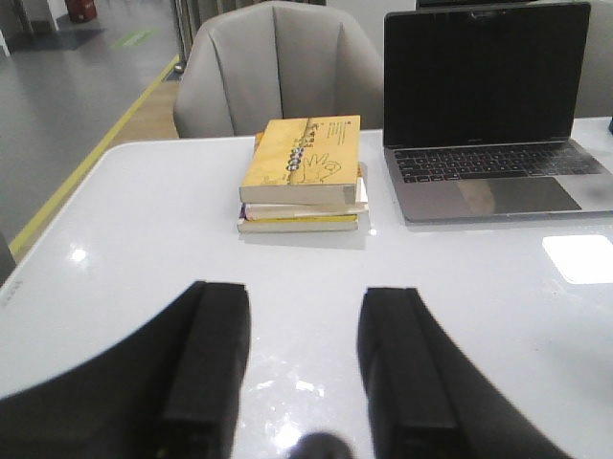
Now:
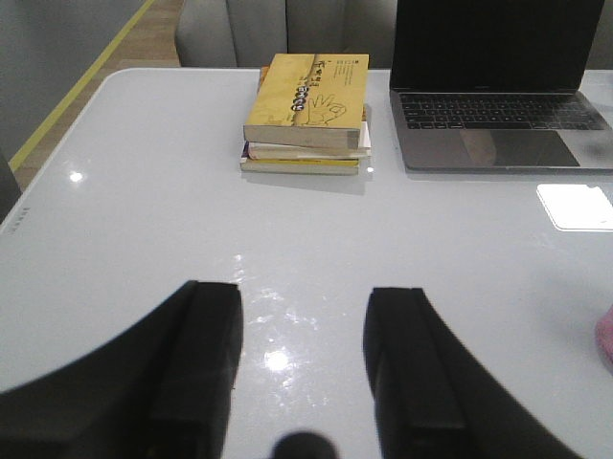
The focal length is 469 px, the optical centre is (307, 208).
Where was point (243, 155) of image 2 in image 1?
[241, 216]
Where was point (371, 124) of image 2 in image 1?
[367, 181]
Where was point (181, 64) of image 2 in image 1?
[179, 137]
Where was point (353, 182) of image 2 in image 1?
[353, 237]
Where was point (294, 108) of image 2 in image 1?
[289, 168]
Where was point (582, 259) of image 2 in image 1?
[598, 303]
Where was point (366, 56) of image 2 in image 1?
[357, 117]
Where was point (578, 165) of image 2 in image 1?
[580, 209]
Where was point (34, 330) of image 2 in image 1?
hidden
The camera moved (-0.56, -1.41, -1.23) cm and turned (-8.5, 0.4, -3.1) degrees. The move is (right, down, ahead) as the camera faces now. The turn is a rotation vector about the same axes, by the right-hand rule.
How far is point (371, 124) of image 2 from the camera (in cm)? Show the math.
In image 1: (367, 181)
Lens distortion: small
Without the rotation = (367, 181) rotated by (8.5, -0.4, 3.1) degrees = (368, 113)
Parallax in y = 113 - 124 = -11 px
Pixels from centre = 113 - 208 = -95 px
Depth = (focal length * move down - pixels from centre * move ahead) / parallax = (469 * (-1.41) - (-95) * (-1.23)) / (-11) = (-661.29 - 116.85) / (-11) = -778.14 / (-11) = 70.7 cm
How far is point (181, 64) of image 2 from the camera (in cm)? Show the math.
In image 1: (179, 137)
Lens distortion: small
Without the rotation = (179, 137) rotated by (8.5, -0.4, 3.1) degrees = (177, 56)
Parallax in y = 56 - 64 = -8 px, too small to triangulate
Depth: about 96.6 cm
